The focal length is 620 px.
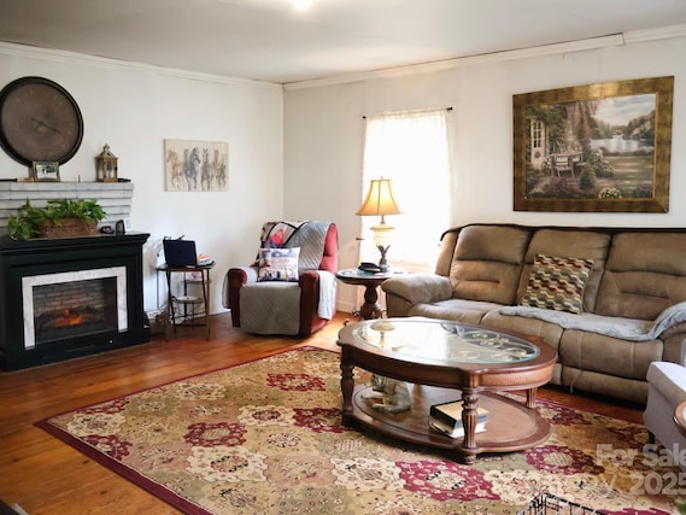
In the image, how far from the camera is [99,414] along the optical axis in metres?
3.60

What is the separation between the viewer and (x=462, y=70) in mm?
5381

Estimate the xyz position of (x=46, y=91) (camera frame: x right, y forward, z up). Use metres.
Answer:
(-2.36, 4.92, 1.32)

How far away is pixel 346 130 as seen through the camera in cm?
628

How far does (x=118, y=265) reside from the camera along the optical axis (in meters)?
5.03

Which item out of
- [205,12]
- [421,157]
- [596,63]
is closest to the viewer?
[205,12]

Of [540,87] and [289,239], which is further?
[289,239]

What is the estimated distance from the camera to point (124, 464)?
118 inches

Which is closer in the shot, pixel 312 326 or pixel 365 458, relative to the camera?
pixel 365 458

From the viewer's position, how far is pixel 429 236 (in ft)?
18.7

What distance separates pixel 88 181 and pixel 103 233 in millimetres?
467

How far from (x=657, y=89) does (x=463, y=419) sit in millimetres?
2911

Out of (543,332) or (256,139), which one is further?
(256,139)

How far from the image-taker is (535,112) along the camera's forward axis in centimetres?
498

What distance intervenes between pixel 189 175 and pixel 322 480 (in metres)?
3.92

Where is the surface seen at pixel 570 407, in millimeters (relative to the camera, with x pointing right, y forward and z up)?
(1382, 3793, -907)

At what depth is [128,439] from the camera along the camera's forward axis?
10.7ft

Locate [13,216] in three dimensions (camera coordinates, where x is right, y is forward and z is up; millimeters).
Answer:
(-2509, 4711, 312)

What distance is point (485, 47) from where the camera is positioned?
16.2 ft

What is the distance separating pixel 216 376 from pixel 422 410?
1566 millimetres

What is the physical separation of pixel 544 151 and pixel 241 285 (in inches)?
108

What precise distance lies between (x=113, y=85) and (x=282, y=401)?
3259 mm

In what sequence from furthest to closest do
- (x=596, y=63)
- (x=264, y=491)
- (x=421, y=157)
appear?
(x=421, y=157)
(x=596, y=63)
(x=264, y=491)
